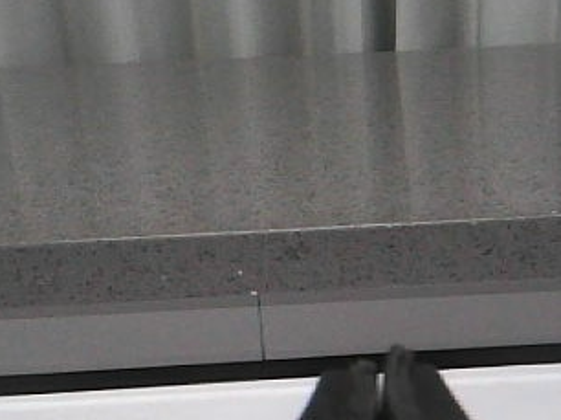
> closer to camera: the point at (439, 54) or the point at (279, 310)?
The point at (279, 310).
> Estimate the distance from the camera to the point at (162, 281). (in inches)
~20.8 inches.
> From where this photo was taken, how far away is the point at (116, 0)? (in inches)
~44.3 inches.
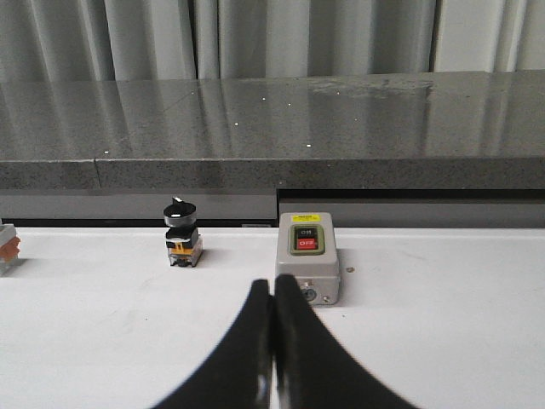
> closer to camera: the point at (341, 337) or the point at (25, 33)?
The point at (341, 337).
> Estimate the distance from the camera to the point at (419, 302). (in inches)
~15.7 inches.
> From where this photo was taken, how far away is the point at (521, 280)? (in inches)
~16.6 inches.
